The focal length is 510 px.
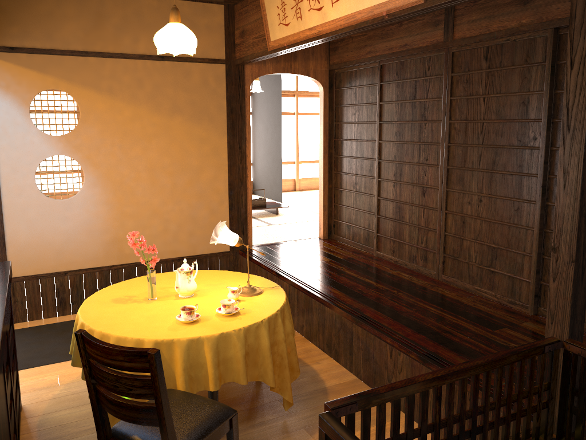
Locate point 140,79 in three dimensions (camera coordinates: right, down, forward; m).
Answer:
(-1.48, -1.22, 4.94)

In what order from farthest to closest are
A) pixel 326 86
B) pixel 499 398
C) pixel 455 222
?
pixel 326 86 → pixel 455 222 → pixel 499 398

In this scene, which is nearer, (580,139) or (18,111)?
(580,139)

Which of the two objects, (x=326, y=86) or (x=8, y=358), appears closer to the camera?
(x=8, y=358)

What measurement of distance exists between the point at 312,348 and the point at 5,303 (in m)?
2.43

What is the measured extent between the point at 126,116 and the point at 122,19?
900 mm

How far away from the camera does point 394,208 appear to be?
5042 millimetres

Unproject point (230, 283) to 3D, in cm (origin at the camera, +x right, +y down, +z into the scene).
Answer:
(-44, 56, 363)

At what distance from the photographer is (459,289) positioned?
428cm

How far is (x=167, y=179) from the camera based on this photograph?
5.19 meters

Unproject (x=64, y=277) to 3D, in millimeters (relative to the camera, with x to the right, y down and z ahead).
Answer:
(-2184, 686, 4859)

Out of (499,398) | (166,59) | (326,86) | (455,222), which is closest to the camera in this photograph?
(499,398)

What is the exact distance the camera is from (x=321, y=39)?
3779 mm

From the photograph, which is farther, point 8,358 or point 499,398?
point 8,358

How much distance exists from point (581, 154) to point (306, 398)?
2.28 metres

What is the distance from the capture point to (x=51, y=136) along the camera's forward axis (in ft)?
15.2

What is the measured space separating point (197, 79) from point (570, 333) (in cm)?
414

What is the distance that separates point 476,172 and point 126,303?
9.23 feet

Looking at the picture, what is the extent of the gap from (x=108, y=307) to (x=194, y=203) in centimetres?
230

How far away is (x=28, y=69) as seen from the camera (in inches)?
177

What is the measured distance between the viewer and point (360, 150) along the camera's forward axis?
555cm

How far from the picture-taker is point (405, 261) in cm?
492

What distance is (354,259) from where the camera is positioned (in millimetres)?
5244
